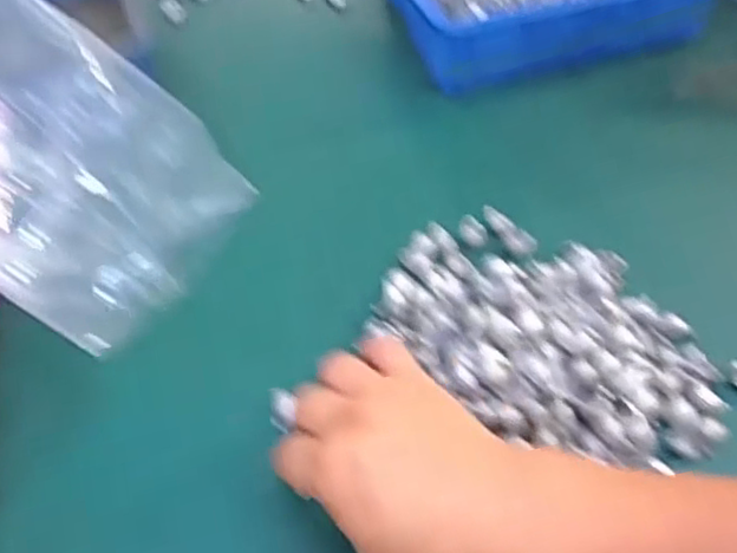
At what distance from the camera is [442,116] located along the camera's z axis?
21.62 inches

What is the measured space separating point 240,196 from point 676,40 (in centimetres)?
36.0

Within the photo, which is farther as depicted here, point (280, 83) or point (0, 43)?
point (280, 83)

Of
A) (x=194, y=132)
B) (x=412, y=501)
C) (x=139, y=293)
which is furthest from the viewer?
(x=194, y=132)

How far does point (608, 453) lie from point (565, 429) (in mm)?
24

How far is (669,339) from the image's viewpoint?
1.415 feet

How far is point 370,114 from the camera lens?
556mm

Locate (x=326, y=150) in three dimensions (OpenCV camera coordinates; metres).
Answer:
(-0.031, -0.095, 0.544)

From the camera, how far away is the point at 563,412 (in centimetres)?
40.1

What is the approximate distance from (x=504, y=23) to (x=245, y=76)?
20.8 centimetres

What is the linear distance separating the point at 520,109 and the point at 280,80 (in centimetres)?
18.9

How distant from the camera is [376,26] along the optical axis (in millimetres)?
598

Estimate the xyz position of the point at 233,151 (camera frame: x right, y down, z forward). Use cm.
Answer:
(-10.0, -9.4, 54.4)

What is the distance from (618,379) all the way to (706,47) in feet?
1.04

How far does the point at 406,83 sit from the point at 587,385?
0.912ft

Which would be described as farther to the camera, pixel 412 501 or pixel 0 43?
pixel 0 43

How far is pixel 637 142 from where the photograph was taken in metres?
0.55

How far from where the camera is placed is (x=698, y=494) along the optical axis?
30.1cm

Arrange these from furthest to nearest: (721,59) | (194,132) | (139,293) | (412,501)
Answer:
(721,59), (194,132), (139,293), (412,501)

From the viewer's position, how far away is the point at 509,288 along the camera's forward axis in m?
0.43

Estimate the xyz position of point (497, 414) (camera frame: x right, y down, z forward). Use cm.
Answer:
(6.6, 6.7, 39.2)

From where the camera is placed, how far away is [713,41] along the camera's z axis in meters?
0.57
